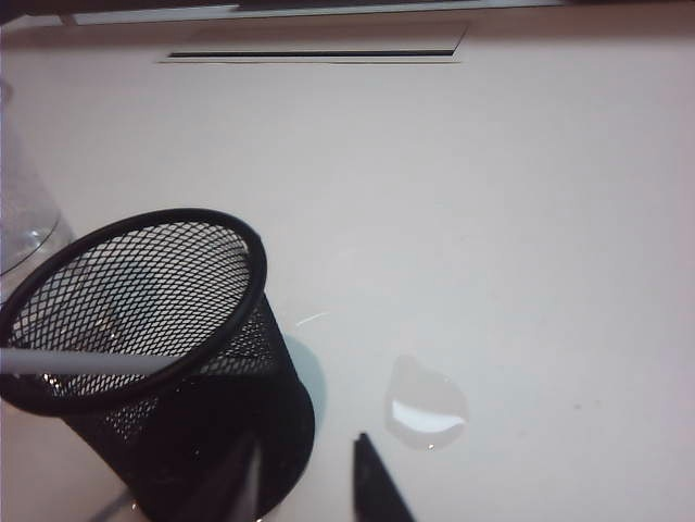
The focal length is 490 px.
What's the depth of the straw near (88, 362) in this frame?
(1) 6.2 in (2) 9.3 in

1

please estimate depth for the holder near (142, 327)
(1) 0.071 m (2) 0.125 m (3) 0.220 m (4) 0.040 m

3

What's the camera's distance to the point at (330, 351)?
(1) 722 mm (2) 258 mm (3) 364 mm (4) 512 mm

2

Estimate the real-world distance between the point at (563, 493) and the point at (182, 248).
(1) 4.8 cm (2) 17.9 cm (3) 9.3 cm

2

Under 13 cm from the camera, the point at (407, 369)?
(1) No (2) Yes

1

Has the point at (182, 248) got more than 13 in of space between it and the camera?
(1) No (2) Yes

1

